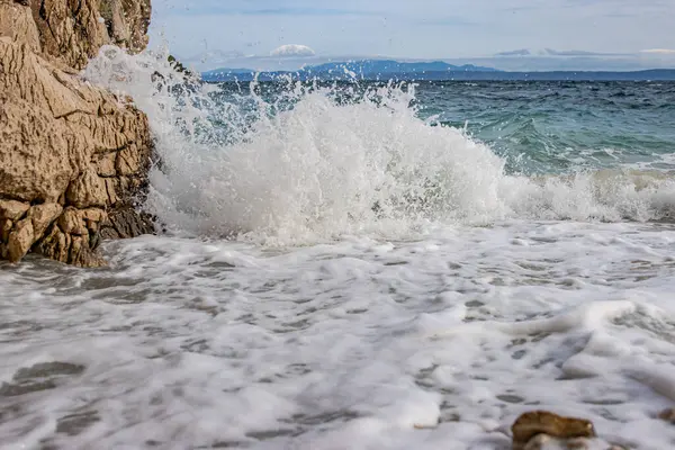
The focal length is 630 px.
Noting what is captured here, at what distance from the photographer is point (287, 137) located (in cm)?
586

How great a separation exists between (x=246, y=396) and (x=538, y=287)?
201 centimetres

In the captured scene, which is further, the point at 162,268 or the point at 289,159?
the point at 289,159

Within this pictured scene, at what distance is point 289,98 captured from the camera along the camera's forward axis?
647 centimetres

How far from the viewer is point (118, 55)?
5.57 m

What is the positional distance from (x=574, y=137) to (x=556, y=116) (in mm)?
3974

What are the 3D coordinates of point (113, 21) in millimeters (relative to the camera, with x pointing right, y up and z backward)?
(-2993, 2708, -8352)

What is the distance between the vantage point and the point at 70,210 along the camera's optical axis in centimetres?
435

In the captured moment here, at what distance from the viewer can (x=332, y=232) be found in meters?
5.46

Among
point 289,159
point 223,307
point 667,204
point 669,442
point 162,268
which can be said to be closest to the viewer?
point 669,442

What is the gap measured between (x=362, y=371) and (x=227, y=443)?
27.5 inches

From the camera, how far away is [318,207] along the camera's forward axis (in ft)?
18.4

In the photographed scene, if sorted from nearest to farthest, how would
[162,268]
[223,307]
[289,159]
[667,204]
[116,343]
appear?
[116,343], [223,307], [162,268], [289,159], [667,204]

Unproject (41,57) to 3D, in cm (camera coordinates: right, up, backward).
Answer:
(-220, 124, -465)

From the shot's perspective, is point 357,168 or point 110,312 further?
point 357,168

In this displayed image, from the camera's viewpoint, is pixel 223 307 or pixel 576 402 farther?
pixel 223 307

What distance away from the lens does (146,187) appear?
545 centimetres

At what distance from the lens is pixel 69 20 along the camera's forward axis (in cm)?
571

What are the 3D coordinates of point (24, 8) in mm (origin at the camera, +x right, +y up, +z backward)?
(-2484, 1717, -4965)

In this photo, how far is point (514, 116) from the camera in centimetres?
1536

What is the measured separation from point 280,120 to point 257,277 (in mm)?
2317

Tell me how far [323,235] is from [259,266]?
3.45 feet

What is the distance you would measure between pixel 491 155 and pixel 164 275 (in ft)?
15.5
